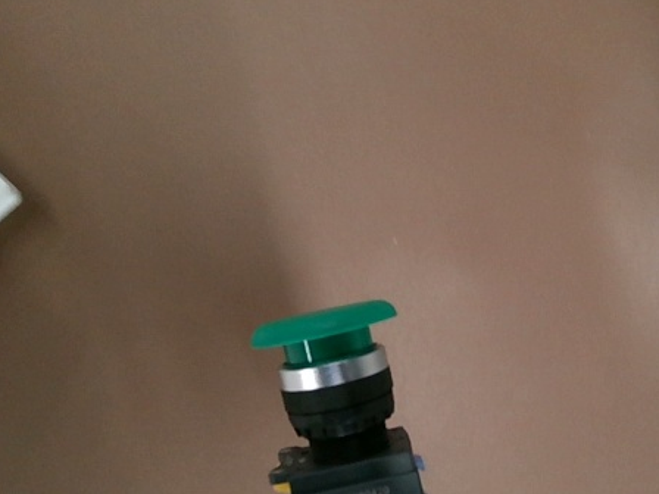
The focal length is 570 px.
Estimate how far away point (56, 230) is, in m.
0.341
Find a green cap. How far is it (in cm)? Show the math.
Pixel: (325, 335)
Endpoints: (320, 310), (331, 360)
Span in the image = sqrt((331 - 320)**2 + (360 - 310)**2) = 51 px
Physical span ~ 1.3 cm
Depth = focal length * physical span / span in the image = 570 * 1.3 / 51 = 14.5 cm
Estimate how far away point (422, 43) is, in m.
0.376
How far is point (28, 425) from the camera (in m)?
0.342
